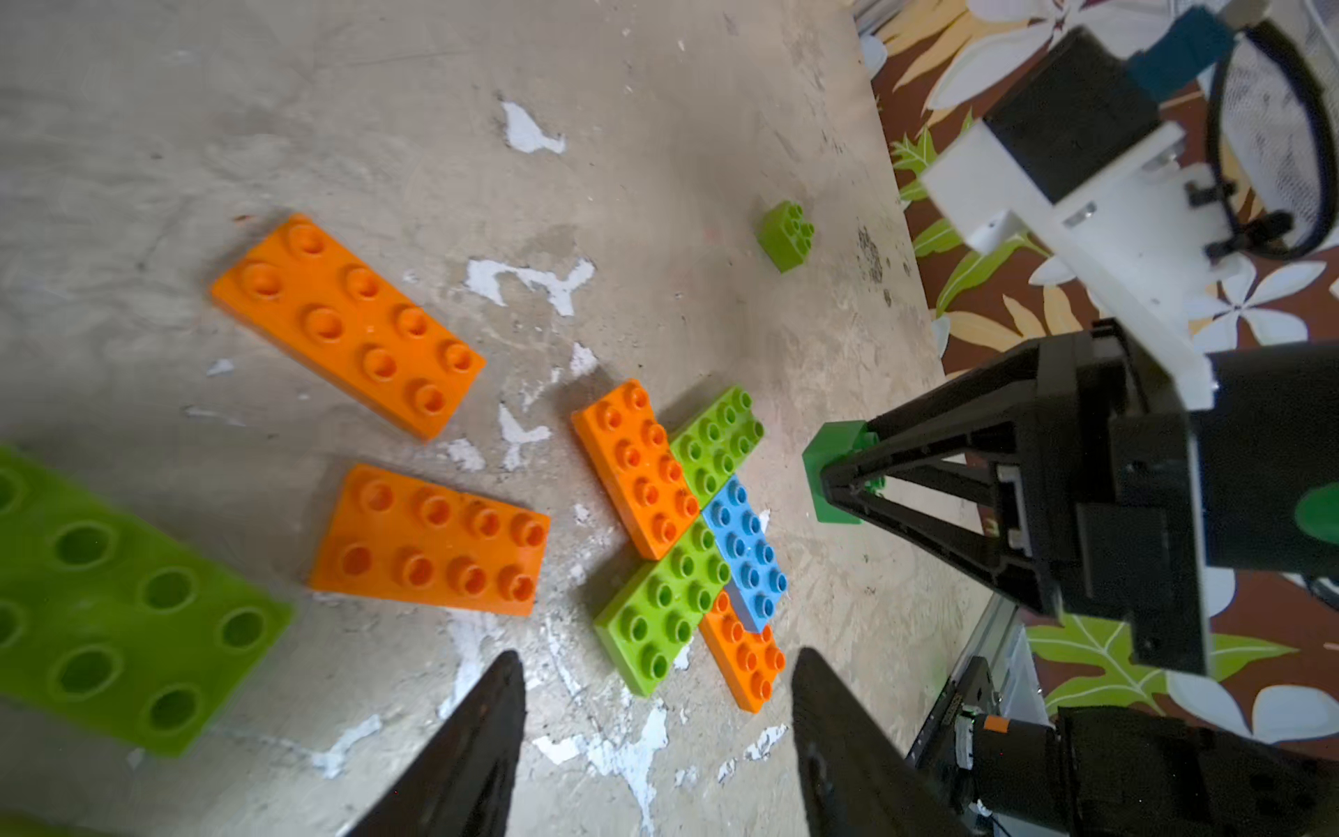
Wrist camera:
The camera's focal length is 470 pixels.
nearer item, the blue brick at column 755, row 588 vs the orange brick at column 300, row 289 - the orange brick
